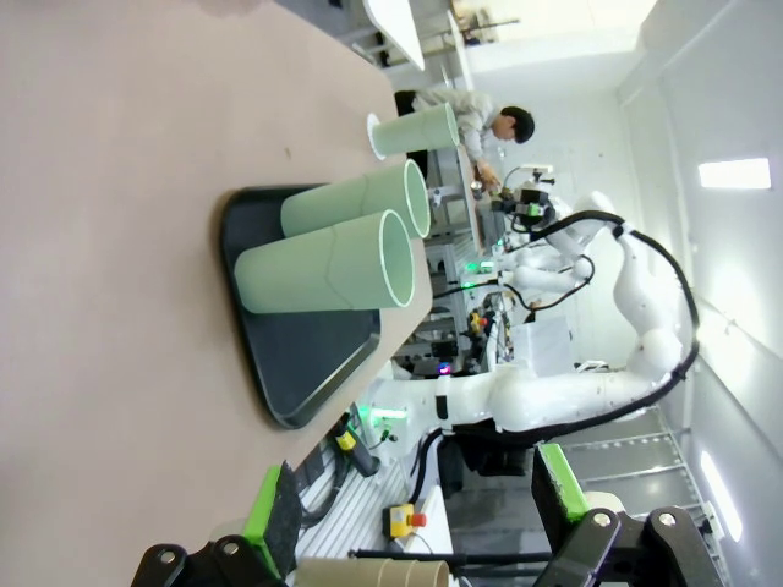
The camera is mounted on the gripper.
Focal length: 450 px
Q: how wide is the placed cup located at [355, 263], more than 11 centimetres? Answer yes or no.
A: No
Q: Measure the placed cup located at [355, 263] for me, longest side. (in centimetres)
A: 17.1 centimetres
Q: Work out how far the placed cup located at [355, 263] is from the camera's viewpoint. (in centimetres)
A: 35.7 centimetres
